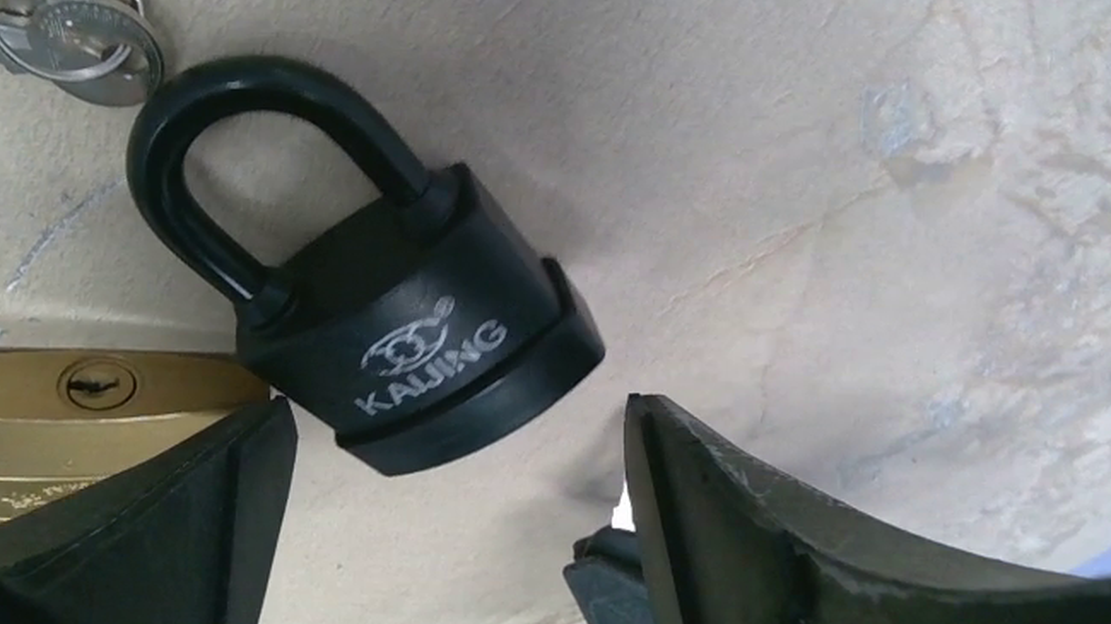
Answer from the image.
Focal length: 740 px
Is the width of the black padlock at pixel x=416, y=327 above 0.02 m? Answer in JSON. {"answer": true}
